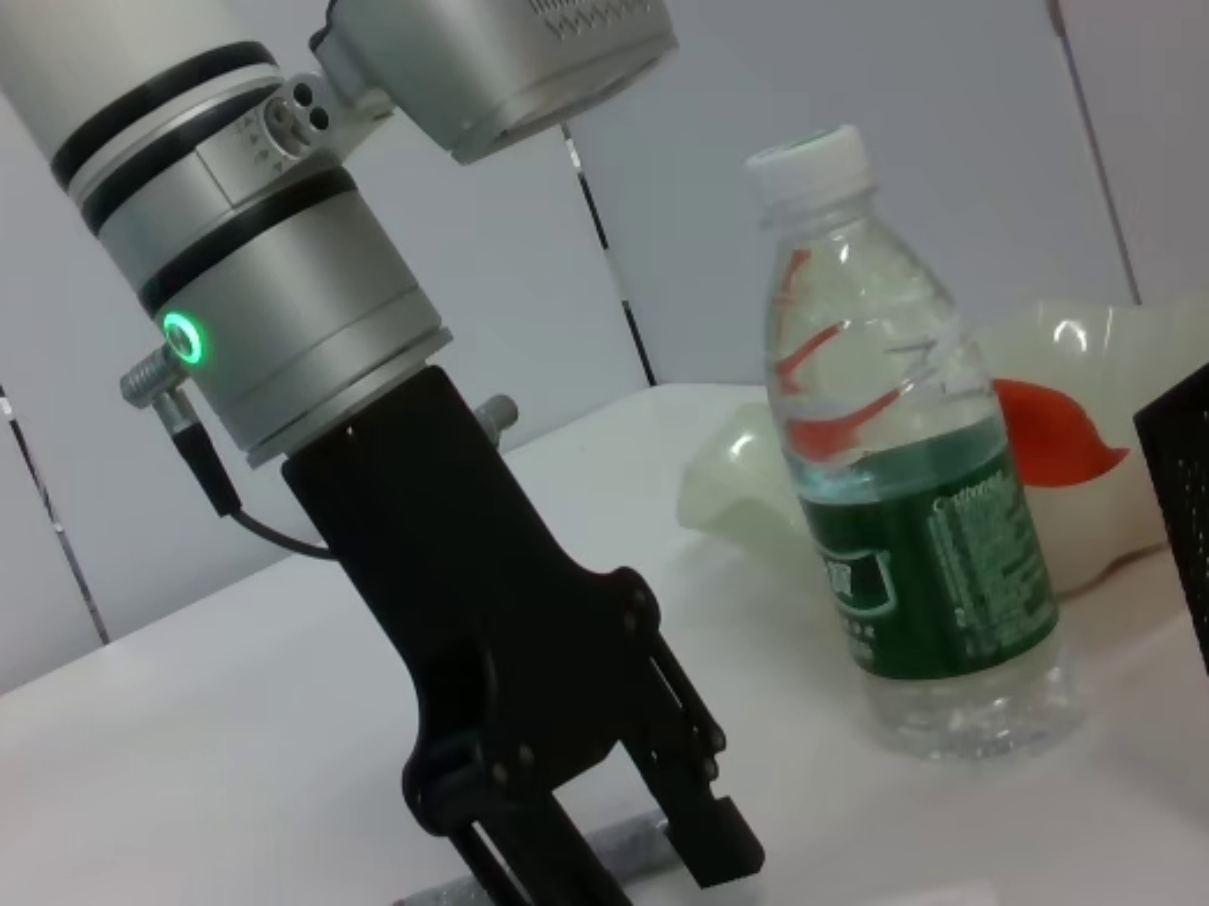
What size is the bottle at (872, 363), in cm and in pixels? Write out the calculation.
Actual size ≈ 17.7 cm
Edges: (808, 140), (987, 757)
Size in the image = √((987 − 808)² + (757 − 140)²) = 642 px
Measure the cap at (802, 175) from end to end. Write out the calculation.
Actual size ≈ 2.9 cm
Edges: (759, 190), (864, 155)
Size in the image = √((864 − 759)² + (190 − 155)²) = 111 px
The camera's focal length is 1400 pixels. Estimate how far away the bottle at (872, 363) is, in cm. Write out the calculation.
Depth = focal length × actual size ÷ size in the image = 1400 × 17.7 ÷ 642 = 38.6 cm
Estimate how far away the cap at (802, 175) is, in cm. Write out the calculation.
Depth = focal length × actual size ÷ size in the image = 1400 × 2.9 ÷ 111 = 36.6 cm
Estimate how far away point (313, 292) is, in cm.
31.8
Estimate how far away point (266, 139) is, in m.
0.318
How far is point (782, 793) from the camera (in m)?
0.408
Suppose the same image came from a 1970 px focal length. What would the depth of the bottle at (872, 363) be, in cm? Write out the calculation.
Depth = focal length × actual size ÷ size in the image = 1970 × 17.7 ÷ 642 = 54.3 cm
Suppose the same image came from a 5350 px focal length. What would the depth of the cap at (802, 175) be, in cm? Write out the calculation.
Depth = focal length × actual size ÷ size in the image = 5350 × 2.9 ÷ 111 = 139.8 cm
